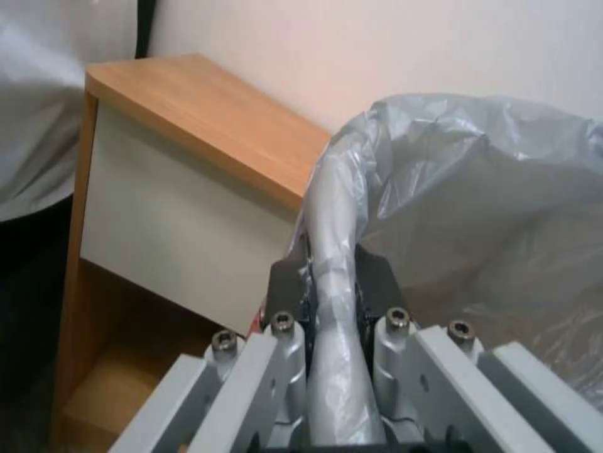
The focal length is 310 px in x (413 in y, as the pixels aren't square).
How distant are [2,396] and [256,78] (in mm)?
570

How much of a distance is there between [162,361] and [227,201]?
34.7cm

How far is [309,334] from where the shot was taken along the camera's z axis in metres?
0.111

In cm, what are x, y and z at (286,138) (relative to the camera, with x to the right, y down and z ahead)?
(-2.2, -10.0, 44.4)

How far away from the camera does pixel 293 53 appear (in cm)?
58.0

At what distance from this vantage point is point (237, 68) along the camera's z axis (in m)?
0.590

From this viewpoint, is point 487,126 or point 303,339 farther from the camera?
point 487,126

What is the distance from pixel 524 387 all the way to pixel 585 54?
748 mm

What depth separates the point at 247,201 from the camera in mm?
329

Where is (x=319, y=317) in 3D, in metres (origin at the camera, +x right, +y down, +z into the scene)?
(0.006, 0.024, 0.113)

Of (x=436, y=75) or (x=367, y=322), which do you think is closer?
(x=367, y=322)

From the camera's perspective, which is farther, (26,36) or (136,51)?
(136,51)

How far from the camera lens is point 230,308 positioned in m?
0.376

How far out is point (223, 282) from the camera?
363 millimetres

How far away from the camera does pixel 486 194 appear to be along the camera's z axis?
6.66 inches

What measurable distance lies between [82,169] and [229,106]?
18.6 cm

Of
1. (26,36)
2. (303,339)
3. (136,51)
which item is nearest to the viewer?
(303,339)

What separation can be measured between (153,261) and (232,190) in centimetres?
12.0

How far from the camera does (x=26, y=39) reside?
0.294 meters

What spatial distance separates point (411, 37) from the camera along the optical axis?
1.869ft

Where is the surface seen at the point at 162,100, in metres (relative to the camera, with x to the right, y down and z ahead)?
(-0.147, -0.103, 0.321)

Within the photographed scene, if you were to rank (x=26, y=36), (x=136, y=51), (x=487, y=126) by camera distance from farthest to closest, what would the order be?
(x=136, y=51)
(x=26, y=36)
(x=487, y=126)

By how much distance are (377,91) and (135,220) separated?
1.547 ft
